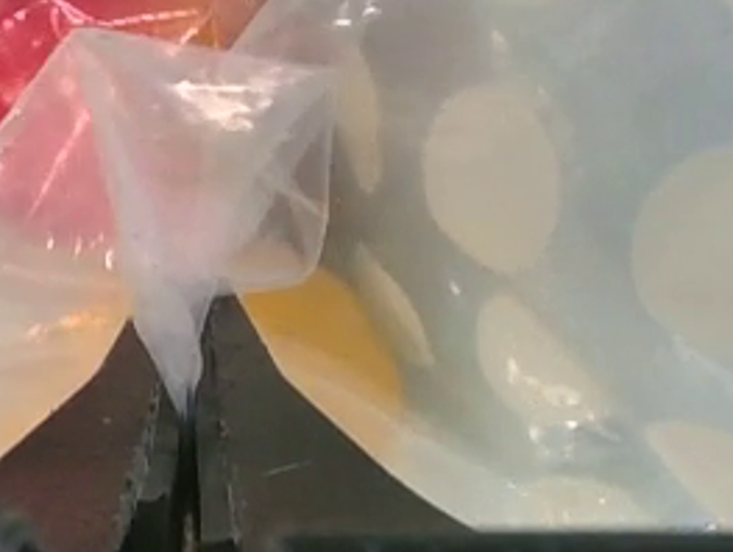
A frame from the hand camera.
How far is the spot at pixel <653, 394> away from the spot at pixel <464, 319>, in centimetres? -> approx. 3.9 cm
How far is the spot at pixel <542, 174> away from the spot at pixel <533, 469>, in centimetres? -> approx. 6.0 cm
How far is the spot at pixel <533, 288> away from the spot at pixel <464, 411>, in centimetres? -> approx. 2.9 cm
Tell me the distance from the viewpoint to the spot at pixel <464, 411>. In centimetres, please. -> approx. 23.1 cm
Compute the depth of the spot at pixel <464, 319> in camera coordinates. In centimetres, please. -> approx. 23.0 cm
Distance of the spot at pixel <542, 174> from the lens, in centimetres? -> approx. 22.3 cm
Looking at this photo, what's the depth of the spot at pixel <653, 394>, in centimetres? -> approx. 22.3 cm
